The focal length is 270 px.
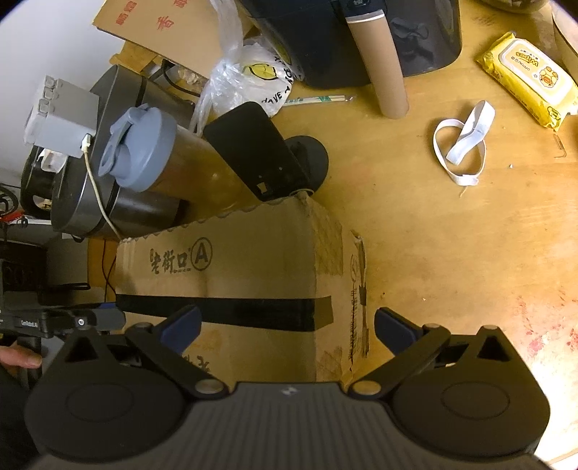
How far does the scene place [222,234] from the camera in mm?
172

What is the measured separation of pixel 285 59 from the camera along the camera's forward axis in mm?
289

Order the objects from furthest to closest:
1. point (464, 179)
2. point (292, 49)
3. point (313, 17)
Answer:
point (292, 49)
point (464, 179)
point (313, 17)

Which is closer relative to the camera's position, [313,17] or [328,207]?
[313,17]

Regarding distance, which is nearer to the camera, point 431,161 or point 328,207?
point 431,161

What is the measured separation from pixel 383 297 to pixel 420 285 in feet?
0.14

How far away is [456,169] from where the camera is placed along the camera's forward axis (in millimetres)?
240

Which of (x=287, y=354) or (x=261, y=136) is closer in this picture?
(x=287, y=354)

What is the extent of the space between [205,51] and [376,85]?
0.32m

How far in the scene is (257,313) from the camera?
0.491ft

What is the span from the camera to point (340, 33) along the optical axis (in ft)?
0.70

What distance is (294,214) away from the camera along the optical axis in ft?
0.48

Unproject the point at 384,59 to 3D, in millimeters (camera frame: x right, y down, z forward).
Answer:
(86, -161, 181)

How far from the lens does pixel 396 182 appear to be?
0.903 ft

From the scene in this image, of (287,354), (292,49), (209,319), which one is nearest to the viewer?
(287,354)

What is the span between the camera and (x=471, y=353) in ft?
0.20

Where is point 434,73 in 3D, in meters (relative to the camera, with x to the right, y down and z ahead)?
(0.193, -0.223, 0.257)

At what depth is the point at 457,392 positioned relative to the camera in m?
0.05

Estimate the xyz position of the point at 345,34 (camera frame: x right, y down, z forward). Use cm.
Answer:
(6.2, -22.4, 21.5)

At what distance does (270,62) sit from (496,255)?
38.6 cm

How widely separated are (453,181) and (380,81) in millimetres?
130

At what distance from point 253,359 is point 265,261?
5.8 cm

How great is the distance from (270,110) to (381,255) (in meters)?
0.25
